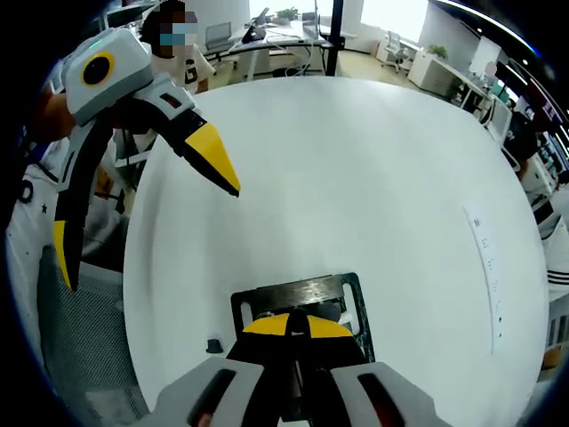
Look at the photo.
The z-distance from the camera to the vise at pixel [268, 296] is 14.8 cm.
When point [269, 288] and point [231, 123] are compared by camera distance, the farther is point [231, 123].
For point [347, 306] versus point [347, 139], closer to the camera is point [347, 306].
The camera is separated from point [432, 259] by 20.5 cm.
